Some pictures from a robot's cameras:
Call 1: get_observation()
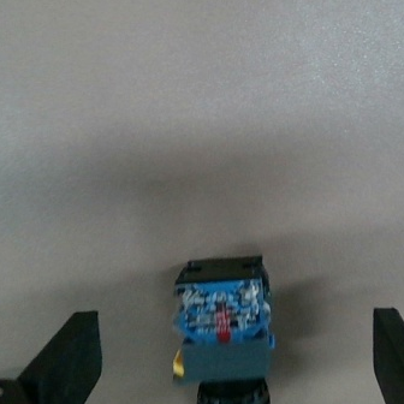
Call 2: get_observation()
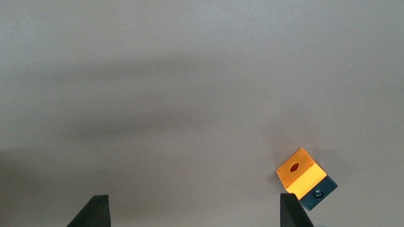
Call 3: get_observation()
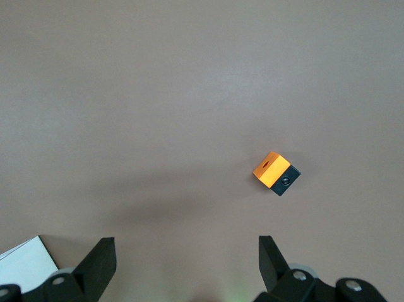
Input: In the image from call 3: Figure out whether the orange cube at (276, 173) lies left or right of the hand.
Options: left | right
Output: right
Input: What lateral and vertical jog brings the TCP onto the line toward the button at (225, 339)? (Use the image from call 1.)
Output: 0.5 cm left, 1.1 cm down
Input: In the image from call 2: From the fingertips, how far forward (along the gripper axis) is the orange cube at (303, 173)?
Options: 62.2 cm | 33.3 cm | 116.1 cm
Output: 33.3 cm
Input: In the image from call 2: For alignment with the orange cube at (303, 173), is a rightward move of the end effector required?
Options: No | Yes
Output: Yes
